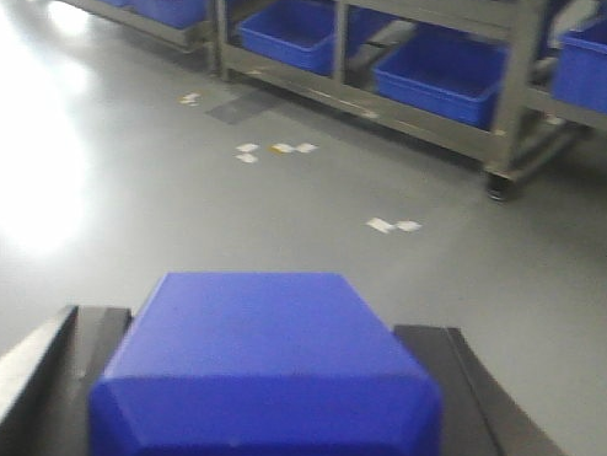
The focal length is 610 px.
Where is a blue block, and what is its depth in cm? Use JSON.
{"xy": [257, 401], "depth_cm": 7.4}
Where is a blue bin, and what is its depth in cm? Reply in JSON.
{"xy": [442, 73], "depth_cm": 214.6}
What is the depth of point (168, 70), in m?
2.856
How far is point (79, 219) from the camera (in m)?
1.908
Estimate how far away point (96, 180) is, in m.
2.094
